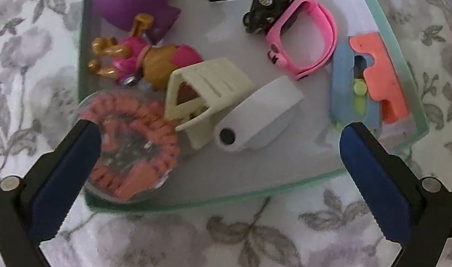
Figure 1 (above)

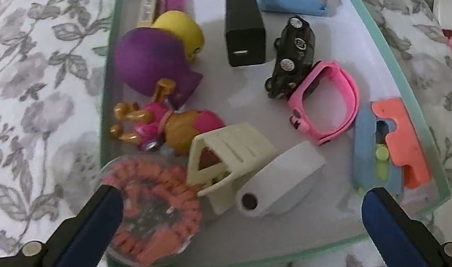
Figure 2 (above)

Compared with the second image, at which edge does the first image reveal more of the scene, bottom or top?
Bottom.

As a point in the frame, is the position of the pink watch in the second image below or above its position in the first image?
Below.

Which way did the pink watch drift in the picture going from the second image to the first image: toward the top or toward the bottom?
Toward the top.

